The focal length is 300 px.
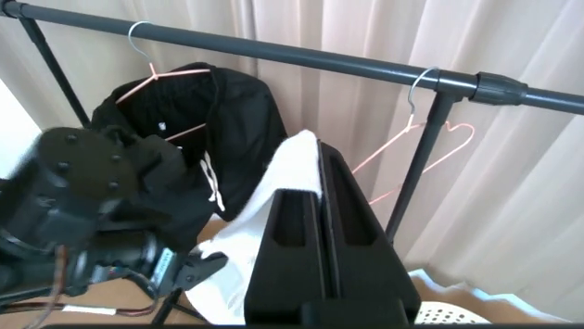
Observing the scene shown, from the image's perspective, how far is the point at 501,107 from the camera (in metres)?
0.73

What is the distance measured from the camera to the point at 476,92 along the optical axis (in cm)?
34.0

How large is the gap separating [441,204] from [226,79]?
819 mm

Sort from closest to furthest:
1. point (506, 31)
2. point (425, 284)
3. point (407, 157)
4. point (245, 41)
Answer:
1. point (245, 41)
2. point (506, 31)
3. point (407, 157)
4. point (425, 284)

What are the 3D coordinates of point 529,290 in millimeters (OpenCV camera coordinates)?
(959, 509, 1212)

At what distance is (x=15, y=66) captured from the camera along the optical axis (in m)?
1.30

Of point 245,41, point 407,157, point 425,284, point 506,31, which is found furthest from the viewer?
point 425,284

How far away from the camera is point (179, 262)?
27.9 cm

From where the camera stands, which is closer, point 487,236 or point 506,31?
point 506,31

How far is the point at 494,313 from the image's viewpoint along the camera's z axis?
4.317ft

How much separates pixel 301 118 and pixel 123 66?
69.6 centimetres

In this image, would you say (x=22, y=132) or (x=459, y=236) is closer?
(x=459, y=236)

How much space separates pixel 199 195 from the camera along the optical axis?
0.69 meters

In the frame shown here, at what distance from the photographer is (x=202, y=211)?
2.439 ft

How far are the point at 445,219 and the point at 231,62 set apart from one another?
90.6 cm

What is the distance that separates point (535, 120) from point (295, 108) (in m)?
0.65

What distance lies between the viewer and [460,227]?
3.616ft

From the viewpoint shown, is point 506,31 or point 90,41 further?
point 90,41

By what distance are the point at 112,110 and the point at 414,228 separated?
3.497 ft

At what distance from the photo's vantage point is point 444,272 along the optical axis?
1.34 metres

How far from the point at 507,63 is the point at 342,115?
423 mm

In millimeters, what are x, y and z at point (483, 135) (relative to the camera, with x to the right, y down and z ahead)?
(510, -76, 802)

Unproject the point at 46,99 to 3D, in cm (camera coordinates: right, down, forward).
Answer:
(-119.7, -31.7, 144.7)
